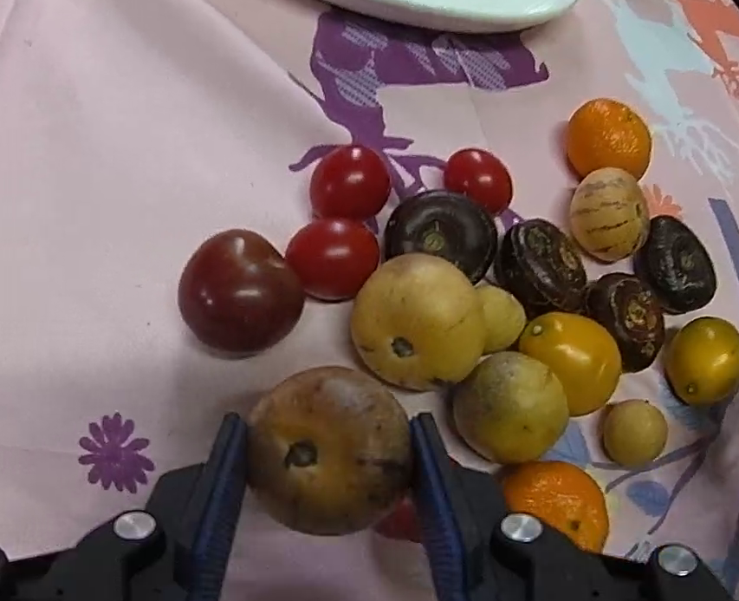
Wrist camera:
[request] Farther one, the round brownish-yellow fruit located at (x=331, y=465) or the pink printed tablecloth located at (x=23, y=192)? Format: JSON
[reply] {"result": "pink printed tablecloth"}
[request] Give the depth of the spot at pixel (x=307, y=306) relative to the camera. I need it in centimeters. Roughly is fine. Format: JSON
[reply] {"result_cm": 19}
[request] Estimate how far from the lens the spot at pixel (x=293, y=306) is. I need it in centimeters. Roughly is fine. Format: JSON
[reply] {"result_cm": 17}
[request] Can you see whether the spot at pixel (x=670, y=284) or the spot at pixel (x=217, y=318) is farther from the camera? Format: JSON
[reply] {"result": "spot at pixel (x=670, y=284)"}
